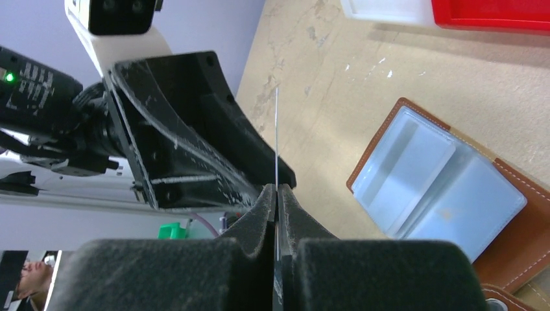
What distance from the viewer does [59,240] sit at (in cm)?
85.8

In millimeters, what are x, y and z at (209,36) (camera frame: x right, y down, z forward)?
(-170, -295, 668)

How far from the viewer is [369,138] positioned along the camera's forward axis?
283 millimetres

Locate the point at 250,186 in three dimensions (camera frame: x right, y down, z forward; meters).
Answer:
(-0.017, 0.015, 0.165)

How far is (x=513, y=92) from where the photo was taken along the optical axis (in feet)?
0.583

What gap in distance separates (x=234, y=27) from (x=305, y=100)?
387 millimetres

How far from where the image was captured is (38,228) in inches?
32.00

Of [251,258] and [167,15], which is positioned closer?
[251,258]

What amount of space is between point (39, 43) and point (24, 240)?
593mm

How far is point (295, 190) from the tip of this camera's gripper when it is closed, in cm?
24.5

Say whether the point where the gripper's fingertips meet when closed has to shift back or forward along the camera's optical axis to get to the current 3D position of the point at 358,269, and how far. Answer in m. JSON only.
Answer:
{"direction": "back", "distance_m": 0.118}

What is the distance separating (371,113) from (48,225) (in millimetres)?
973

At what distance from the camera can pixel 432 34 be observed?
238 millimetres

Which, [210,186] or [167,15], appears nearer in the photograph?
[210,186]

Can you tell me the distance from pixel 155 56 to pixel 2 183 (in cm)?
40.3

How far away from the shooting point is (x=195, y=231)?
32.36 inches

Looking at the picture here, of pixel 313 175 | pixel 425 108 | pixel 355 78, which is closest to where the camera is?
pixel 425 108

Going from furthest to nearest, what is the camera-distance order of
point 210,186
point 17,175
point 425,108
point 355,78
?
point 17,175
point 355,78
point 425,108
point 210,186

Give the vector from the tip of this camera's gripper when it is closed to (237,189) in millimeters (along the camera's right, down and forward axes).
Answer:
(-24, 2, 19)

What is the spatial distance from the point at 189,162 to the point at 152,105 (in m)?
0.042

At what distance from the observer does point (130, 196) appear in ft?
2.572

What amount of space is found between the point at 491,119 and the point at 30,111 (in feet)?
1.050

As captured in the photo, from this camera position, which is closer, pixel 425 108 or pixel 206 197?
pixel 206 197

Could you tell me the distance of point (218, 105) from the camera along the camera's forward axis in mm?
193

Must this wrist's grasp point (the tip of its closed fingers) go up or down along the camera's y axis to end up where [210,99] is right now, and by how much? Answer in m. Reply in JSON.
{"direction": "up", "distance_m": 0.057}

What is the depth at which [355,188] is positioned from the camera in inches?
10.91

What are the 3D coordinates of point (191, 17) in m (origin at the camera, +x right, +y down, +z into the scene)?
(-0.202, -0.325, 0.638)
